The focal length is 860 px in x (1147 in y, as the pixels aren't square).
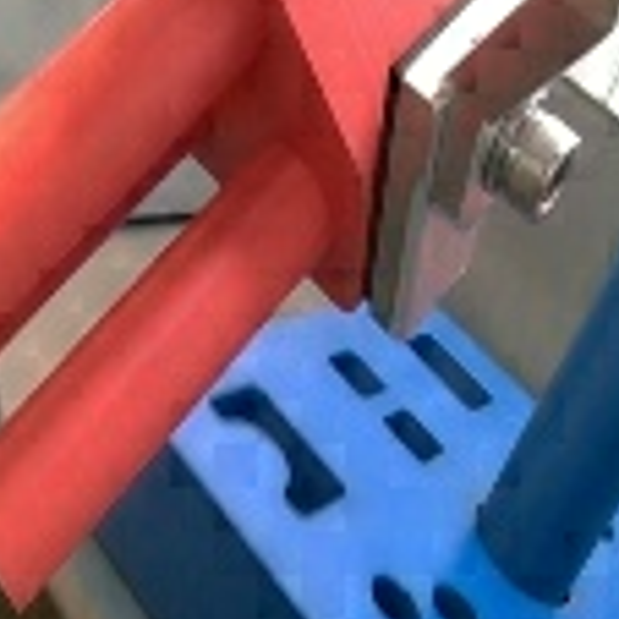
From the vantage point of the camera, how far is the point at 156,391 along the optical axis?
0.381 feet

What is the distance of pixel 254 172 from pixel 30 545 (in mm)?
51

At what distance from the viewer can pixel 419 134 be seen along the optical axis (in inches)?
4.51

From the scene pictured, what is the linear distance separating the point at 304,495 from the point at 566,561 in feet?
0.323

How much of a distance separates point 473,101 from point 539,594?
0.807ft

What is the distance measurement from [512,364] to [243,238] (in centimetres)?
48.1

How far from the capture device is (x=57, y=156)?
10.1cm

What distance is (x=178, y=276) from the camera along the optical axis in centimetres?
12.0

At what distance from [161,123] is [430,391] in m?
0.307

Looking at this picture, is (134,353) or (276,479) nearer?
(134,353)

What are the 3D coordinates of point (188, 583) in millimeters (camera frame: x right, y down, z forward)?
(-41, 69, 286)

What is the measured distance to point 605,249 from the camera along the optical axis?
0.562 meters

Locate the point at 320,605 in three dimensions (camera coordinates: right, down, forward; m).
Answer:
(0.003, 0.069, 0.266)

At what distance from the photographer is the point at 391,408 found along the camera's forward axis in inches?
14.78

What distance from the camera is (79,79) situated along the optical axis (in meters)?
0.103

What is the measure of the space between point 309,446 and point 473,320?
29.4 centimetres

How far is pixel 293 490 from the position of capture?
0.330m

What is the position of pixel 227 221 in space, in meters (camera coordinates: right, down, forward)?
(-0.012, -0.010, 0.124)

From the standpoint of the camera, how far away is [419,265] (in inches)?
4.94
